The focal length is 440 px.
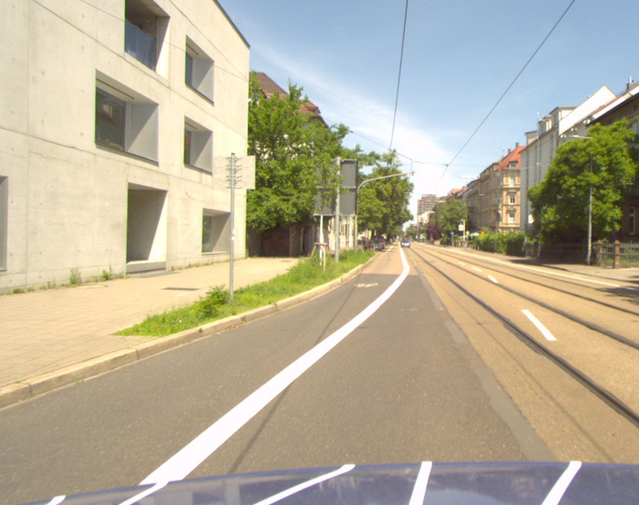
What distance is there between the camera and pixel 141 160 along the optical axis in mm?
17234

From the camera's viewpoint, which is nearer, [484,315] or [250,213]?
[484,315]

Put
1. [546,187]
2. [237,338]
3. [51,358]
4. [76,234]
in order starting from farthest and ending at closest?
[546,187]
[76,234]
[237,338]
[51,358]

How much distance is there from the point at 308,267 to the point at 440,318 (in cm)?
851

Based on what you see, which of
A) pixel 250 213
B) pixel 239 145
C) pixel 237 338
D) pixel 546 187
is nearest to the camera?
pixel 237 338

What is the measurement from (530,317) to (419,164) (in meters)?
15.6

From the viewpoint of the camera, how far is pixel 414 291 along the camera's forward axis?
1376 centimetres

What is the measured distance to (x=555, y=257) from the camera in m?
33.2

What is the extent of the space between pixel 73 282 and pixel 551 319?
12.4 m

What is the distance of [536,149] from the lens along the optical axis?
55.7 m

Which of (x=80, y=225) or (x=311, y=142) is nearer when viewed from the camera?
(x=80, y=225)

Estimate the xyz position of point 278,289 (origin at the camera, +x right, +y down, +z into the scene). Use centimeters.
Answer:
(-103, 112, 1408)

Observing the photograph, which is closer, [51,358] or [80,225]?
[51,358]

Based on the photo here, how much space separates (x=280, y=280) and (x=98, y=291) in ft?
16.1

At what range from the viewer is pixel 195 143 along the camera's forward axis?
21.5 meters

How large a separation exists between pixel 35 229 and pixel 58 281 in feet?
4.93

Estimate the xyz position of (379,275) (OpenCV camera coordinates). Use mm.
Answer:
(2916, 1037, 19887)

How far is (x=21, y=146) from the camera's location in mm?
12251

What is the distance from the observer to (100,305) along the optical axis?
11.4 meters

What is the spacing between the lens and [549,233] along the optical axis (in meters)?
34.7

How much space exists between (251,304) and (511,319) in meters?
5.99

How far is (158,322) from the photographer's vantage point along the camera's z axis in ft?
29.9

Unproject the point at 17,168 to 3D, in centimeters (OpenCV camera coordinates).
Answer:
(-663, -196, 1217)
